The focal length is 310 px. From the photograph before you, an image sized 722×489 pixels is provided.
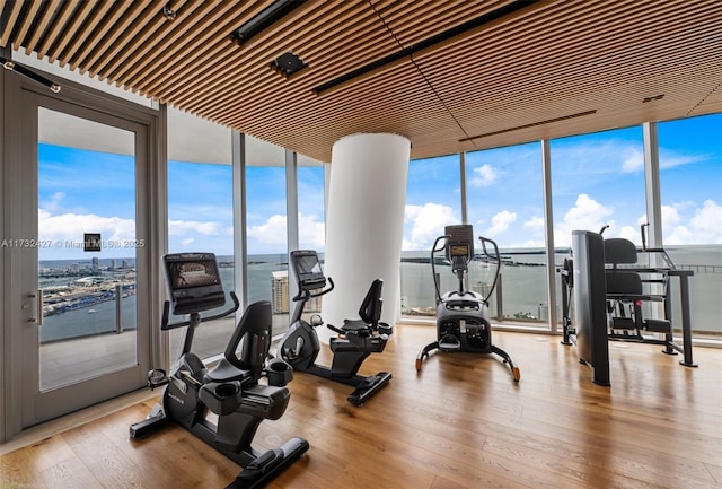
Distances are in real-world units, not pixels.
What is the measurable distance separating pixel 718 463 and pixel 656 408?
73cm

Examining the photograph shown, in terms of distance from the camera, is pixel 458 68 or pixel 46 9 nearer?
pixel 46 9

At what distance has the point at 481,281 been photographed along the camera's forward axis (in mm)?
5816

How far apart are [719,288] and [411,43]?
18.0ft

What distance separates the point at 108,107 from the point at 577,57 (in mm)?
4525

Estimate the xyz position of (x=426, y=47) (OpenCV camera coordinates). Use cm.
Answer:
(58, -171, 272)

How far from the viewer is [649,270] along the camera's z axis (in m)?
3.84

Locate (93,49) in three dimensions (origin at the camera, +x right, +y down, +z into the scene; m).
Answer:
(-2.23, -1.63, 2.60)

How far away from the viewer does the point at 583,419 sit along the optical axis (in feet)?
8.43

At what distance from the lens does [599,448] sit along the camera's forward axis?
220 centimetres

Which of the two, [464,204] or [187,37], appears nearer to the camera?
[187,37]

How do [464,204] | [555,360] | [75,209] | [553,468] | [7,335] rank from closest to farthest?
[553,468]
[7,335]
[75,209]
[555,360]
[464,204]

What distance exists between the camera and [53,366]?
282 centimetres

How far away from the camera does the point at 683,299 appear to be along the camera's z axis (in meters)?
3.67

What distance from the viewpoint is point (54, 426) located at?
2.64 meters

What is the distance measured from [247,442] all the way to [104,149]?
10.5ft

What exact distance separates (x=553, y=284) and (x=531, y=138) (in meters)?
2.43

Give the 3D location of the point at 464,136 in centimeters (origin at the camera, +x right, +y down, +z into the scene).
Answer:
(161, -169, 488)

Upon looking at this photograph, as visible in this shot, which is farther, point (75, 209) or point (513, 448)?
point (75, 209)

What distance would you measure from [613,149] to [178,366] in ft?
21.0

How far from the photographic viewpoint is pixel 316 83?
127 inches

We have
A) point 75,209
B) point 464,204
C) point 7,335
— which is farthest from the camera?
point 464,204

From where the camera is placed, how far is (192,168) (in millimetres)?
5469
